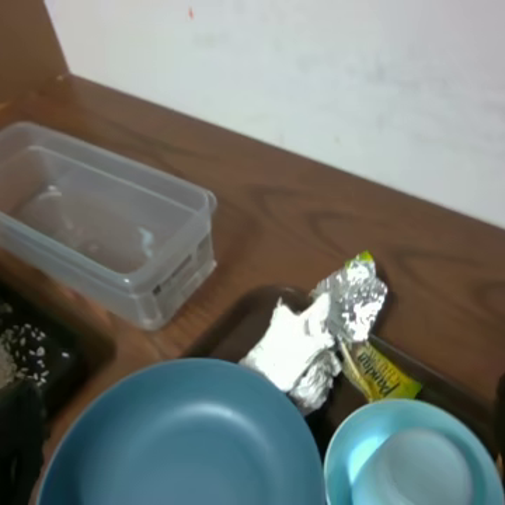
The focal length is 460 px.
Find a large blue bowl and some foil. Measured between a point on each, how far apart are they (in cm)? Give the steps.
Large blue bowl: at (190, 436), depth ≈ 38.6 cm
Foil: at (355, 288), depth ≈ 43.5 cm
Gap in the image plane ≈ 19.4 cm
Depth gap = 43.5 - 38.6 = 4.9 cm
Straight-line distance = √(gap in the image plane² + depth gap²) = √(19.4² + 4.9²) = 20.0 cm
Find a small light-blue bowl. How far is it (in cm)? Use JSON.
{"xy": [390, 415], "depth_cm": 34.6}
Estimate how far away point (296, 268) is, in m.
0.51
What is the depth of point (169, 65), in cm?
69.8
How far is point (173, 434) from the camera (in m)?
0.39
